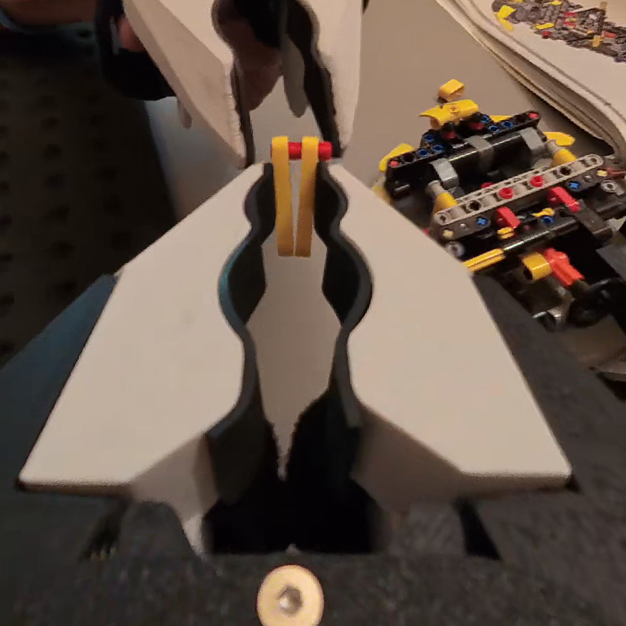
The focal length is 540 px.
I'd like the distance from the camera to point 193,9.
~0.132 m
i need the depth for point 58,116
~0.266 m
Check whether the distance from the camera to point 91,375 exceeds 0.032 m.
yes
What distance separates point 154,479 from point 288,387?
~0.153 m
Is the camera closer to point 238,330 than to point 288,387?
yes
